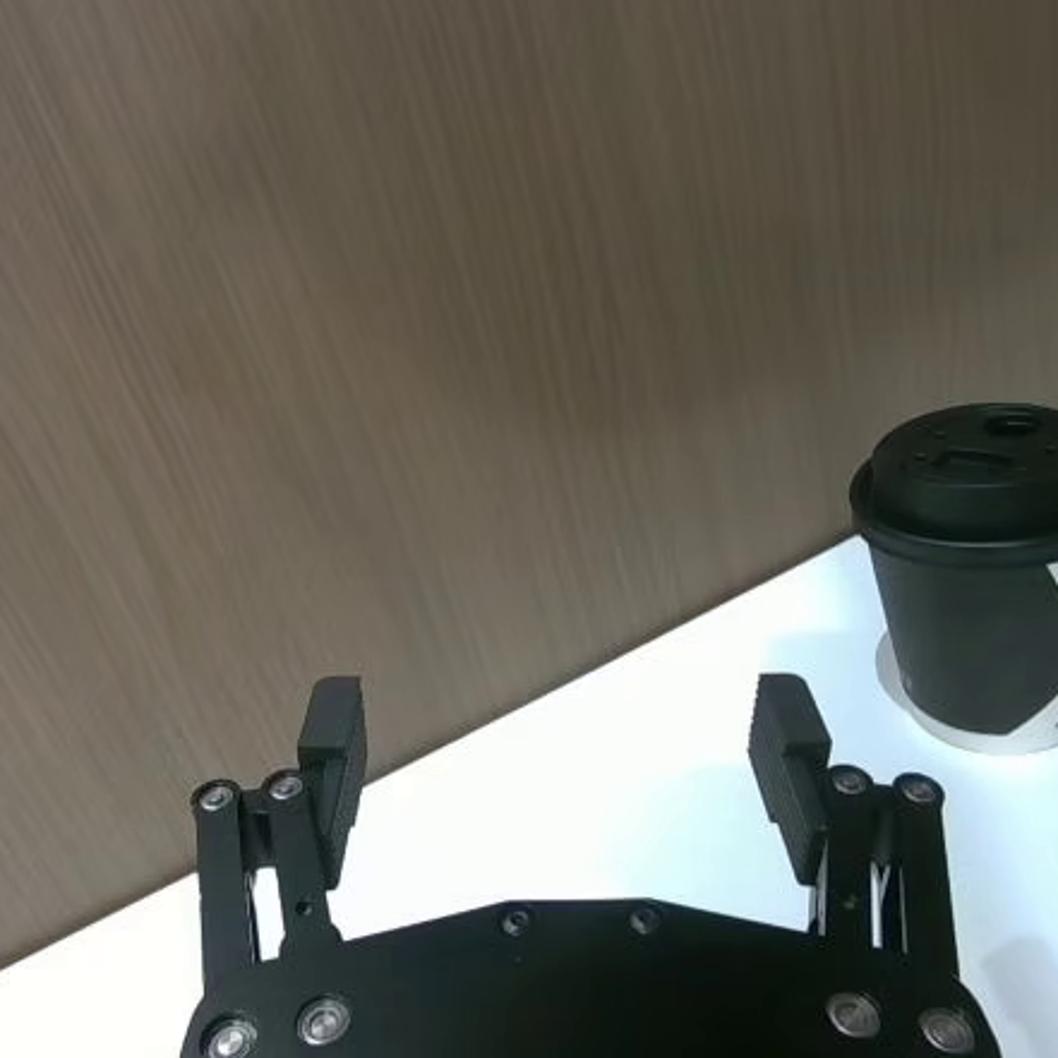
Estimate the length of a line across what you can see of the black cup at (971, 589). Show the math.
Actual size ≈ 12.3 cm
Edge pixels: (937, 735), (1016, 404)
Size in the image = √((1016 − 937)² + (735 − 404)²) = 340 px
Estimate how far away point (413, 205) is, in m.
0.355
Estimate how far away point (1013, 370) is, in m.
0.520
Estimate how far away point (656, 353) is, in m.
0.418
